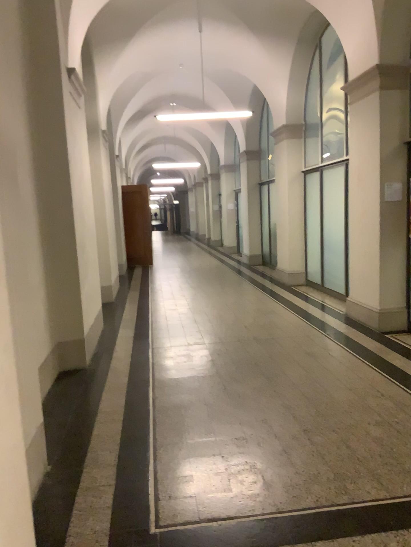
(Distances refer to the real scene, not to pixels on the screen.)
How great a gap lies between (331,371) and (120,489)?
2264mm

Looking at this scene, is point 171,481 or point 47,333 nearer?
point 171,481

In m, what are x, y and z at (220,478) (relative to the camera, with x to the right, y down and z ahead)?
(0.09, 1.18, 2.55)

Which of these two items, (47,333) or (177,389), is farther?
(47,333)

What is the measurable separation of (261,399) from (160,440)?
3.06 feet

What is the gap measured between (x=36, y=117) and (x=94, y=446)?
3002 millimetres

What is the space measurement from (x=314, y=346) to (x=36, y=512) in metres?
3.23

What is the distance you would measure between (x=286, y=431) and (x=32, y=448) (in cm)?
160

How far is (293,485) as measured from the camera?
2.46 meters

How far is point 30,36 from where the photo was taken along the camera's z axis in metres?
4.20

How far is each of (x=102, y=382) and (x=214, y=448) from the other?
159 centimetres

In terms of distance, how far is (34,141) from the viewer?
428 centimetres

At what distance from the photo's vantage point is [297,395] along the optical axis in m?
3.61

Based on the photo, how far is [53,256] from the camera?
4477 millimetres

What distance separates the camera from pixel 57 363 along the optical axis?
4465 millimetres

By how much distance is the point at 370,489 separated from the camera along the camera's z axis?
2396 mm

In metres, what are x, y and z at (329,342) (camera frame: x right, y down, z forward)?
(1.35, 0.80, 4.91)

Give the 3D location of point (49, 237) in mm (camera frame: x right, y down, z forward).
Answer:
(-1515, -296, 4445)

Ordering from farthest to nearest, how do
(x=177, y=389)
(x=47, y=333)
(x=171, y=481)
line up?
(x=47, y=333), (x=177, y=389), (x=171, y=481)

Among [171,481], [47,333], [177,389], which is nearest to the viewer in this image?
[171,481]

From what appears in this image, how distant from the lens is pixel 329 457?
271 centimetres

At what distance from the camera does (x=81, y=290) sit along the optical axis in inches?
185
